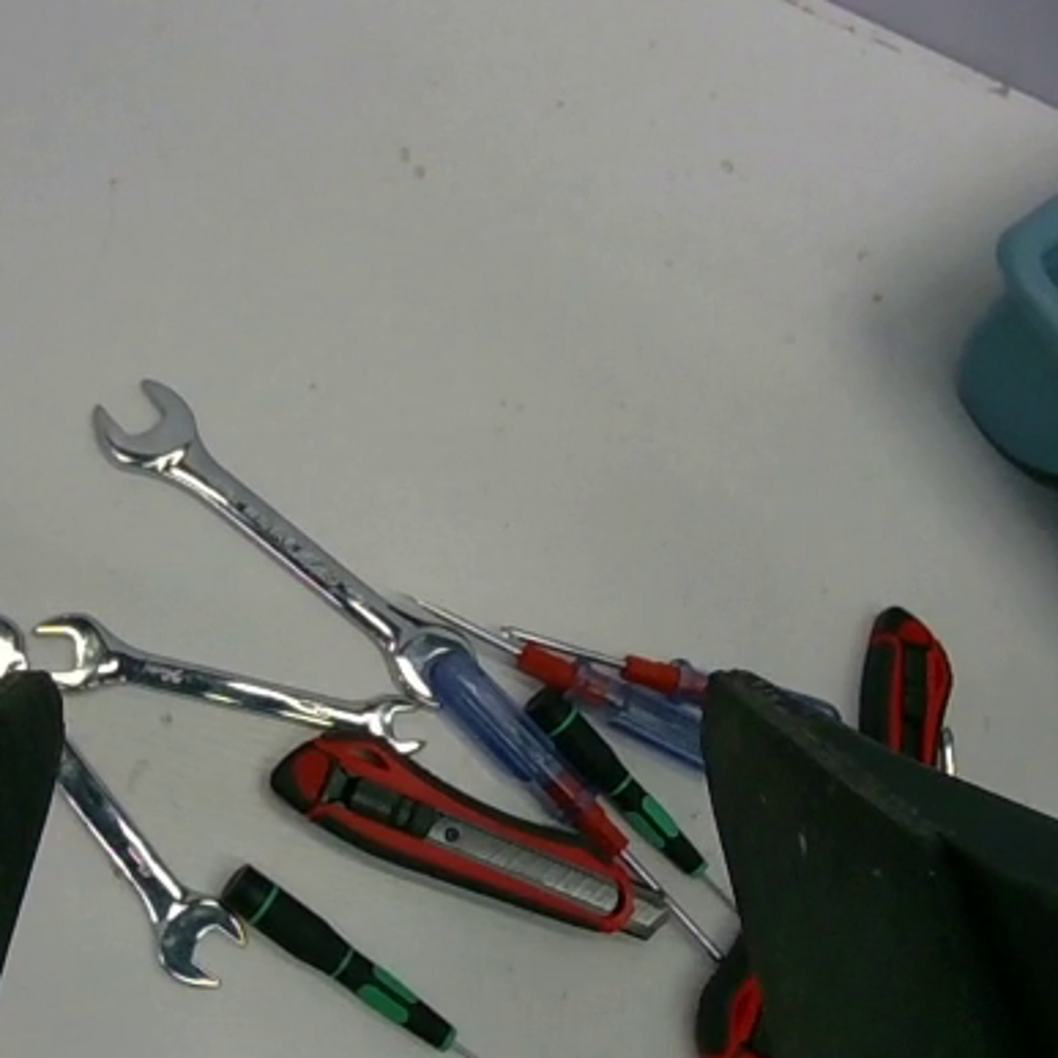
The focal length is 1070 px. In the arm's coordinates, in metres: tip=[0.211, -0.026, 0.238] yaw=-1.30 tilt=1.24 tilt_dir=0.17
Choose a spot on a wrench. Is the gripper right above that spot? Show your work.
Wrench: at (105, 660)
Going straight down, the gripper lands at: (208, 854)
Error right in the image ≈ -0.041 m
Error up in the image ≈ 0.068 m
Image right, in the arm's axes = (cos(yaw), sin(yaw)) = (cos(-1.30), sin(-1.30)) = (0.267, -0.964)
Image up, in the arm's axes = (-sin(yaw), cos(yaw)) = (0.964, 0.267)
Move = error right × image right + error up × image up = -0.041 × (0.267, -0.964) + 0.068 × (0.964, 0.267) = (0.055, 0.058) m
New position = tip + move = (0.211, -0.026) + (0.055, 0.058) = (0.266, 0.032) m
Distance to move = √(0.055² + 0.058²) = 0.080 m
Lined up (within 0.02 m)? 0.080 ≥ 0.02, so no
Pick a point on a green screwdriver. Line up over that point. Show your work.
Green screwdriver: at (252, 892)
Going straight down, the gripper lands at: (208, 854)
Error right in the image ≈ 0.015 m
Error up in the image ≈ -0.013 m
Image right, in the arm's axes = (cos(yaw), sin(yaw)) = (cos(-1.30), sin(-1.30)) = (0.267, -0.964)
Image up, in the arm's axes = (-sin(yaw), cos(yaw)) = (0.964, 0.267)
Move = error right × image right + error up × image up = 0.015 × (0.267, -0.964) + (-0.013) × (0.964, 0.267) = (-0.009, -0.018) m
New position = tip + move = (0.211, -0.026) + (-0.009, -0.018) = (0.202, -0.044) m
Distance to move = √((-0.009)² + (-0.018)²) = 0.02012 m
Lined up before moving (within 0.02 m)? 0.02012 ≥ 0.02, so no
